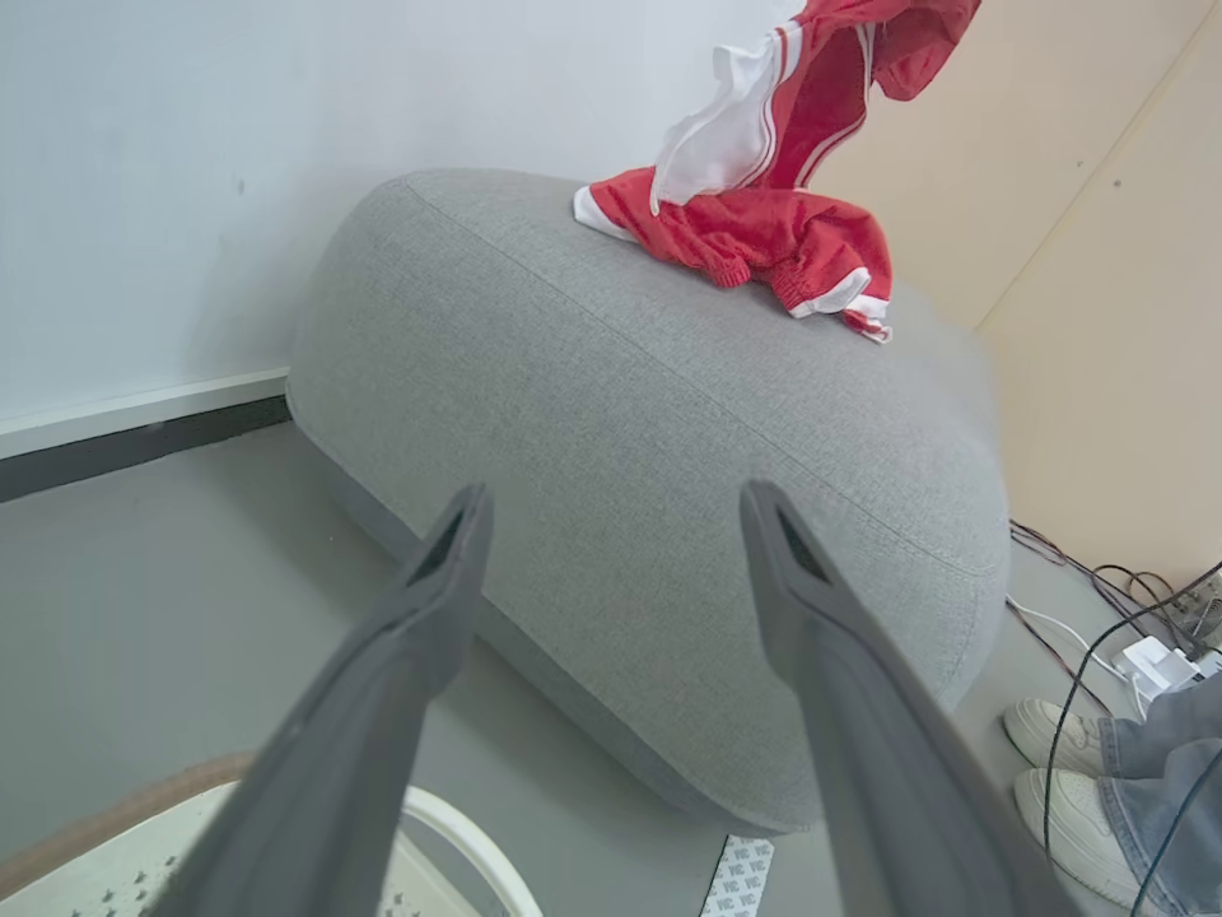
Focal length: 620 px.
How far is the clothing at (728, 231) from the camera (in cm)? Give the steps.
Physical size ≈ 24.9 cm
Opposite edges: (586, 188), (891, 281)
Size in pixels = √((891 − 586)² + (281 − 188)²) = 319 px
Depth = focal length × physical size / size in pixels = 620 × 24.9 / 319 = 48.4 cm
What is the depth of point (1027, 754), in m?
0.72
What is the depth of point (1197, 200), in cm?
106.5
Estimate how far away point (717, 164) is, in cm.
44.4
